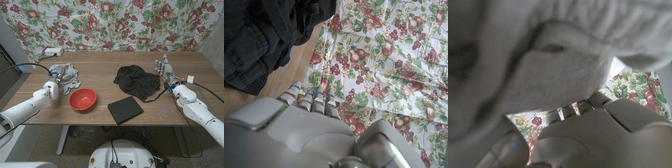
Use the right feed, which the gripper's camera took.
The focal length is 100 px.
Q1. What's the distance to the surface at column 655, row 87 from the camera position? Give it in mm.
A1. About 486 millimeters

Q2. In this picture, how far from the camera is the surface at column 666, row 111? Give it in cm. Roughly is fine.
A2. About 48 centimeters

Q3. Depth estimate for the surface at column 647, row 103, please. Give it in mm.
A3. About 464 millimeters

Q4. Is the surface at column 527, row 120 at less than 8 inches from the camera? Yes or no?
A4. No

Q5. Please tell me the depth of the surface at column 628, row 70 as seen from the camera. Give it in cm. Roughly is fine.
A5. About 48 centimeters

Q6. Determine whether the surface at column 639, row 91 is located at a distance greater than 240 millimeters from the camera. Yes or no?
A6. Yes

